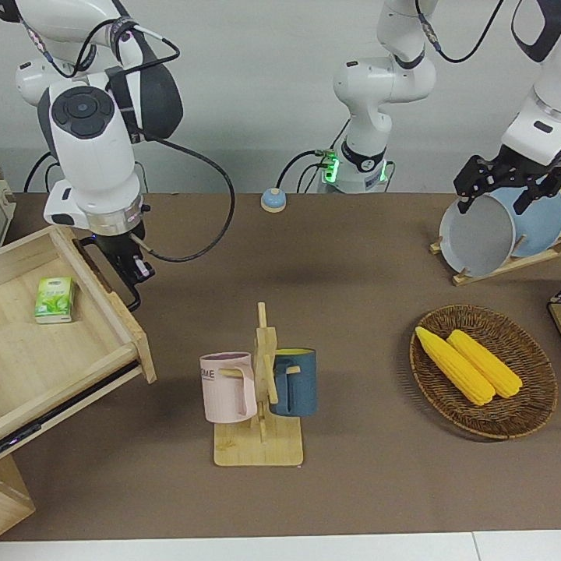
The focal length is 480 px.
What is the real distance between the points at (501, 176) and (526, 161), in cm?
5.1
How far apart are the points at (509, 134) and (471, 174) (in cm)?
10.9
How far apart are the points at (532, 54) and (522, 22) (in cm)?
4.4
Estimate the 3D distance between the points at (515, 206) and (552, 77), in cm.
24.9
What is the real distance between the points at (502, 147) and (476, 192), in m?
0.074
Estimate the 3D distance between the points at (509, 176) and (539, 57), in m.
0.164
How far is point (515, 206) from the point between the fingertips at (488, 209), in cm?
4.3
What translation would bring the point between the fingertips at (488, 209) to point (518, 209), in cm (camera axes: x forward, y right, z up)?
-0.7, 4.4, -0.1
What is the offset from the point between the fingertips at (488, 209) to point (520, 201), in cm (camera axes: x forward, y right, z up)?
-1.3, 4.3, 1.2
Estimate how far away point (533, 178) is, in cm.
68.8
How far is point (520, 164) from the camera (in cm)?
65.4
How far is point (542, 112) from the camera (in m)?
0.589
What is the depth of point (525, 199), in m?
0.750
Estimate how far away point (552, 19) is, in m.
0.551
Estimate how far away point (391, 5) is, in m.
1.011
